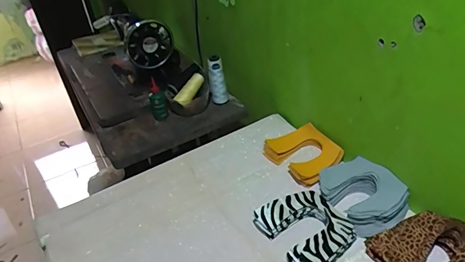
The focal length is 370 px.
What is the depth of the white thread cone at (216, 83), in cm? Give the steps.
Endpoints: (213, 55), (221, 104)
Actual span ≈ 14.1 cm
Span in pixels = sqrt((221 - 213)^2 + (104 - 55)^2) = 50 px
Distance = focal length * actual span / span in pixels = 370 * 14.1 / 50 = 104.3 cm
